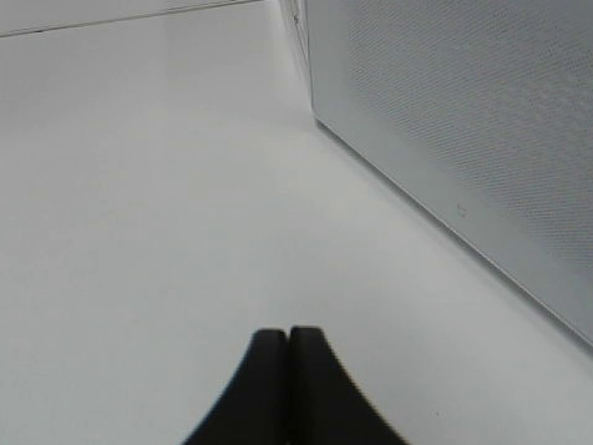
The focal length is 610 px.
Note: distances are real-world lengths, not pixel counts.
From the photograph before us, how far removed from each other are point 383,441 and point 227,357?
1.053 feet

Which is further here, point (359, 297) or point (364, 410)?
point (359, 297)

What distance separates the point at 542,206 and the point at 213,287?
0.217 metres

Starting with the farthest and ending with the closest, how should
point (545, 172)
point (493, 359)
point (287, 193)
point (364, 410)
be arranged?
point (287, 193) → point (493, 359) → point (545, 172) → point (364, 410)

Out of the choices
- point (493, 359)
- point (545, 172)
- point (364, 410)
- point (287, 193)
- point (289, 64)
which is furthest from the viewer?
point (289, 64)

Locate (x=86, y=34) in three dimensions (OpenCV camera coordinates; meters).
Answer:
(-0.223, -0.200, 0.651)

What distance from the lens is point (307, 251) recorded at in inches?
17.29

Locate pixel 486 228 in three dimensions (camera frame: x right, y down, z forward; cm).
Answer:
(12.0, 0.4, 39.3)

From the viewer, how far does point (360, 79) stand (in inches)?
17.14

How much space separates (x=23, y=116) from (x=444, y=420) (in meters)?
0.455

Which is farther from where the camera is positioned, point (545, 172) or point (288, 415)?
point (545, 172)

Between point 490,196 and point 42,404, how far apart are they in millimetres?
300

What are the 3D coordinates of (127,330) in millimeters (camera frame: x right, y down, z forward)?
(-112, 72, 410)

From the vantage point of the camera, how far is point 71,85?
0.597 metres

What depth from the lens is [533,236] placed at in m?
0.354

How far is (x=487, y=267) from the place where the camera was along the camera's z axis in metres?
0.417

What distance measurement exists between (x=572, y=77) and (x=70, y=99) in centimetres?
45.7

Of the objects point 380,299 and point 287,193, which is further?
point 287,193

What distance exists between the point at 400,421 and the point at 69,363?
211mm

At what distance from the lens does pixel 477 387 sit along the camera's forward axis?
0.364 m

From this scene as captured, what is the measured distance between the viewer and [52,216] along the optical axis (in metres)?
0.485

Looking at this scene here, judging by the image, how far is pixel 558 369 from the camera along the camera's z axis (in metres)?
0.366

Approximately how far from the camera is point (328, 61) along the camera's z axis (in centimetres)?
45.4
